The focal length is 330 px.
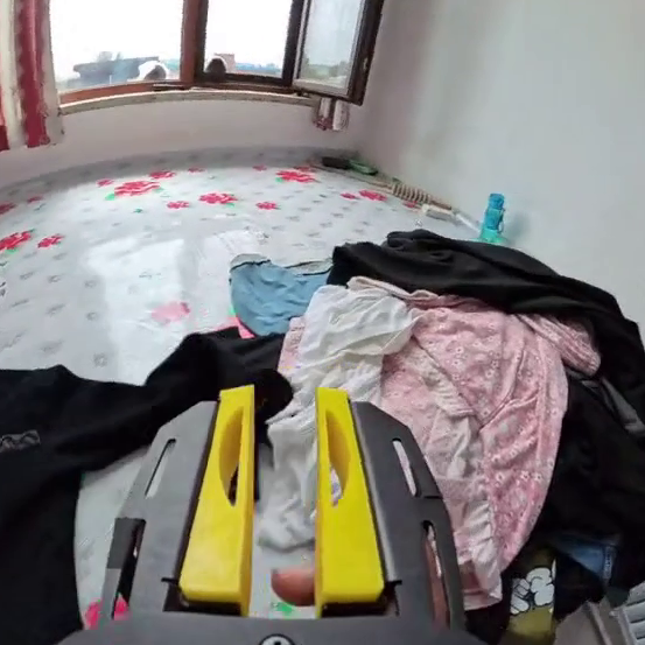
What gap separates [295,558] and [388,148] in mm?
2455

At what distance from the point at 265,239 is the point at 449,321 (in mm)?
738

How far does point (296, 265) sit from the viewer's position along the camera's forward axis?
0.985m

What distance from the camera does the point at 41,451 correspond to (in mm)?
351

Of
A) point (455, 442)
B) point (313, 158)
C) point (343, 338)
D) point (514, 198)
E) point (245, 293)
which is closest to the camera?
point (455, 442)

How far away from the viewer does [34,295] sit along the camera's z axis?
67.0 cm

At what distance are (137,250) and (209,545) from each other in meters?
1.063

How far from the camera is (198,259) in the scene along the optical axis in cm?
93.1

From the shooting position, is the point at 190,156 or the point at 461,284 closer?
the point at 461,284

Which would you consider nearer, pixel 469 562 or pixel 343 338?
pixel 469 562

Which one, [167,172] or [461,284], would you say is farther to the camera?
[167,172]

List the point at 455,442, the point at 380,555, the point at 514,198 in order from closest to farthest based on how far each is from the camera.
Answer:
the point at 380,555, the point at 455,442, the point at 514,198

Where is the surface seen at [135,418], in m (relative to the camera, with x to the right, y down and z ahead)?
(-0.288, 0.140, 0.435)

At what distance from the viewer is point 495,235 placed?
5.215ft

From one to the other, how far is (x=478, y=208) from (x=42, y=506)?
7.170 feet

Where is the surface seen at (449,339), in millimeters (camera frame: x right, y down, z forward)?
(215, 23, 543)

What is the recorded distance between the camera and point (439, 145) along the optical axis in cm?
187.5

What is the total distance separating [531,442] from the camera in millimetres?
442

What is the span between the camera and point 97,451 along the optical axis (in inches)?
15.36

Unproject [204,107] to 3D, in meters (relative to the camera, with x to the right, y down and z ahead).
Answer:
(-0.618, -1.312, 1.688)

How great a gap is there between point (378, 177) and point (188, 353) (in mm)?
2070

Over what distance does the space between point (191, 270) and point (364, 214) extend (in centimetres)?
93.8

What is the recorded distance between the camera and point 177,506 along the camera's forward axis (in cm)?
6.2
